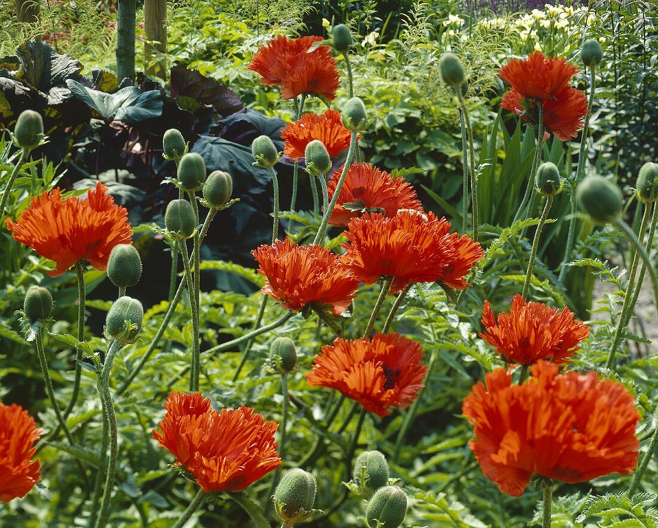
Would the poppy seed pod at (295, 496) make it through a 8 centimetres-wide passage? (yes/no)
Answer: yes
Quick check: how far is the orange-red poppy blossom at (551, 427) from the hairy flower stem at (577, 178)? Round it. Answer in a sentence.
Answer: The estimated distance from the hairy flower stem at (577, 178) to the orange-red poppy blossom at (551, 427) is 64 centimetres.
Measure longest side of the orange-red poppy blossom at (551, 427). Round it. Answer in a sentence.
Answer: Tip to tip, the orange-red poppy blossom at (551, 427) measures about 11 centimetres.
